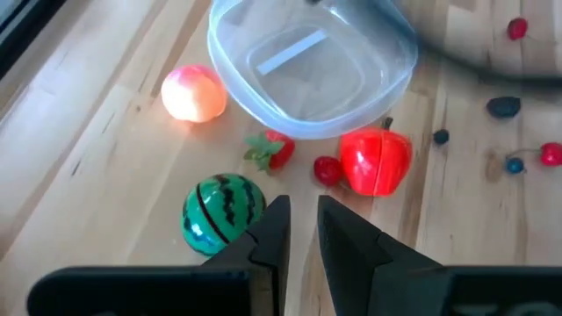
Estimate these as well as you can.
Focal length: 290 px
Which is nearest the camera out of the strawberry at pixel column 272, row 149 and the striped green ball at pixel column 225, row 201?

striped green ball

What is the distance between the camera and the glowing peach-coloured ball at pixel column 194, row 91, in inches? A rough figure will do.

9

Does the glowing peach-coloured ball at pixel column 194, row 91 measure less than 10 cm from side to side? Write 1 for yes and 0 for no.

1

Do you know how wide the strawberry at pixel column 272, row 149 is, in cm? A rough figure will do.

4

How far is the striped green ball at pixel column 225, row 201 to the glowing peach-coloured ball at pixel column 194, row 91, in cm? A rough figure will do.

10

